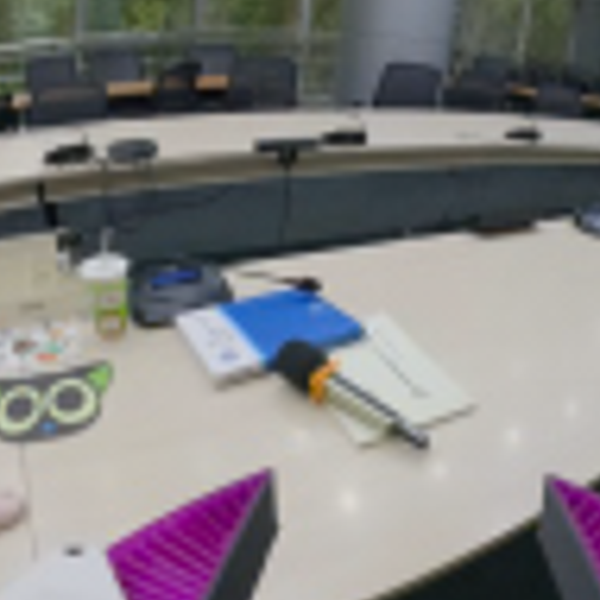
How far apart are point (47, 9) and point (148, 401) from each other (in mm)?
5232

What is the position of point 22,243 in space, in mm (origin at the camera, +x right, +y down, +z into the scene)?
(-593, -109, 1051)

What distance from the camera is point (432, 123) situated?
9.961ft

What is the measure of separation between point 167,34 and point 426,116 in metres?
3.360

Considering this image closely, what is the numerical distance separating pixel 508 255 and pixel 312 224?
1.293m

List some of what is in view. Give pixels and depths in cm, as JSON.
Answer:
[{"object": "long light conference table", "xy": [527, 363], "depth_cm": 95.9}]

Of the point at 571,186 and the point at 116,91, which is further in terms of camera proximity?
the point at 116,91

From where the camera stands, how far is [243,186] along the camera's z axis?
2288mm

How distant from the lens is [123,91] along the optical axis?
364.0cm

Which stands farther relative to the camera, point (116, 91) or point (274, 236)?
point (116, 91)

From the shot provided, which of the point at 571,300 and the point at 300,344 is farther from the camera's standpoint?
the point at 571,300

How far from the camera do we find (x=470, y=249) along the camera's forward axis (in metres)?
1.428

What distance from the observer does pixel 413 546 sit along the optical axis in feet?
1.996

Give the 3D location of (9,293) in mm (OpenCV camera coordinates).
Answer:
(-589, -6, 993)

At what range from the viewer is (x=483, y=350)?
996 mm

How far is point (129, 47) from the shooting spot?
5.070 metres

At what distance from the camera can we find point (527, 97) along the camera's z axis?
5.399 m

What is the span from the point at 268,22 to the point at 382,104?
2.522 meters
